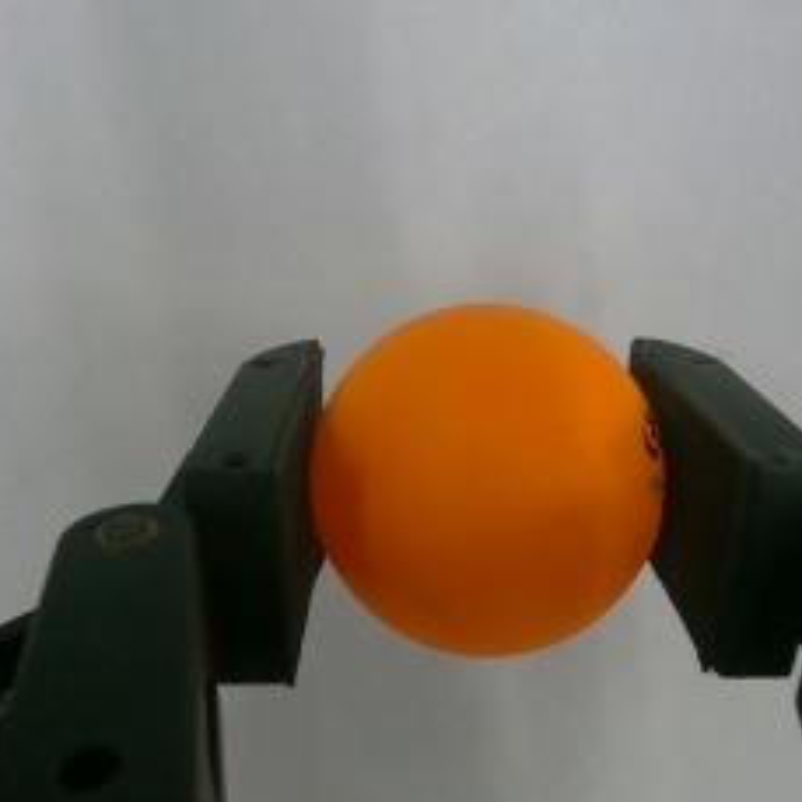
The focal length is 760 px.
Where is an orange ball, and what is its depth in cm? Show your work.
Location: (488, 474)
Edges: (488, 306), (488, 653)
Size in pixels = 653 - 306 = 347 px
Real size ≈ 4.3 cm
Depth = focal length · real size / size in pixels = 760 · 4.3 / 347 = 9.4 cm
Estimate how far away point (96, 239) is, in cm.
14.4
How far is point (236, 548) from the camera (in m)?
0.08
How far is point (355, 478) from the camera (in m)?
0.09
